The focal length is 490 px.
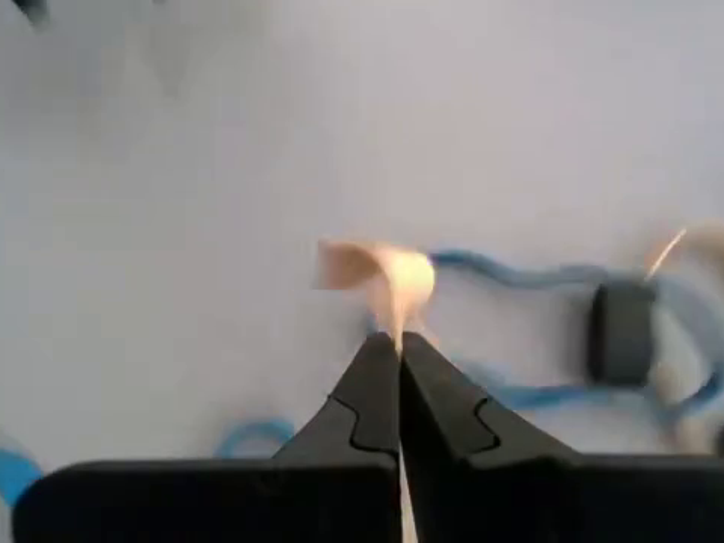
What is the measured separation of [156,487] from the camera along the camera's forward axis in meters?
0.035

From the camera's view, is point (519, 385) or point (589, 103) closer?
point (519, 385)

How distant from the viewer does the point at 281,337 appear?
231 millimetres

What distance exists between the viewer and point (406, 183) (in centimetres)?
24.4

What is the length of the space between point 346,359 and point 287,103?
0.436ft

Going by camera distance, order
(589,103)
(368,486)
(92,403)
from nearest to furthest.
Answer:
(368,486) < (92,403) < (589,103)

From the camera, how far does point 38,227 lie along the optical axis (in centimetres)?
24.0

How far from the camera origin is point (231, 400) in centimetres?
22.6

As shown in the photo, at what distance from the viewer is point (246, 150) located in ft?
0.812

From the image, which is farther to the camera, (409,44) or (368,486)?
(409,44)

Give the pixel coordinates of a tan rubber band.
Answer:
(380,279)

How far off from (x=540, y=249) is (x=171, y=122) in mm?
196

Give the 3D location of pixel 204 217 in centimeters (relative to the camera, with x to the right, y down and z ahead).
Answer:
(-7.8, -2.6, 24.1)

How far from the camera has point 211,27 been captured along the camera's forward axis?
0.259 m

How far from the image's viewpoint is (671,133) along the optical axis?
0.814ft

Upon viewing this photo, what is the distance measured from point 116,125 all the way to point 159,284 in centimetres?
8.7

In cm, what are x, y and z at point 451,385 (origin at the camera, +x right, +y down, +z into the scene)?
(1.5, 1.8, 8.0)

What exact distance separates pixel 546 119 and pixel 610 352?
0.118m
